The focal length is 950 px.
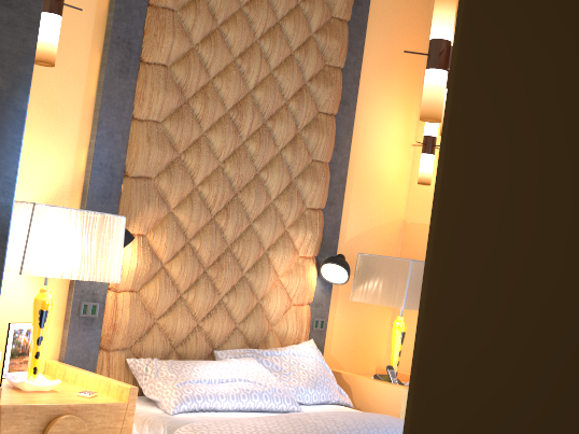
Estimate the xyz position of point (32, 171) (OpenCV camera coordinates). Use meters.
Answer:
(-1.21, -0.21, 4.49)

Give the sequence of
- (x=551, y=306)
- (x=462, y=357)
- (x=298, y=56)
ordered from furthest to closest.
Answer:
1. (x=298, y=56)
2. (x=462, y=357)
3. (x=551, y=306)

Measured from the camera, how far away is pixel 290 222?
5.64 meters

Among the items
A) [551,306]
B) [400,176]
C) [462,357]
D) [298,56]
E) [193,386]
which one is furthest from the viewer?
[400,176]

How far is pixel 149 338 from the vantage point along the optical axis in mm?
4942

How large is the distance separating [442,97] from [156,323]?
2.09 metres

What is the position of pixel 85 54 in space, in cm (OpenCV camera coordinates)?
(-100, -80, 465)

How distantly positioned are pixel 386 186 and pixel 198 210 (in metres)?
1.74

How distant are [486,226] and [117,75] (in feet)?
14.4

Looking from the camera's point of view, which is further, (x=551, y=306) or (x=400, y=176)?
(x=400, y=176)

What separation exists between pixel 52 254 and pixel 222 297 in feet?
5.10

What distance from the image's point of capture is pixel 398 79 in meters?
6.42

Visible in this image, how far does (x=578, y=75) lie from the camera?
1.59 ft

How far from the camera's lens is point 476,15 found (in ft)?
1.74

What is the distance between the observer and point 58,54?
455cm

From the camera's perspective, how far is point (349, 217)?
6.15 meters

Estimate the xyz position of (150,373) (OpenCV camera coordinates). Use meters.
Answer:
(-0.70, 0.78, 4.78)

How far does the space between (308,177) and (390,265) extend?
2.36 ft

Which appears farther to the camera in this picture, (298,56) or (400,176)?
(400,176)

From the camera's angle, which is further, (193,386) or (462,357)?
(193,386)

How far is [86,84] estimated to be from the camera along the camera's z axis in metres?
4.67

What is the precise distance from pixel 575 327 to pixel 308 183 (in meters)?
5.25

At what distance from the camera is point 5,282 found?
4.43 metres
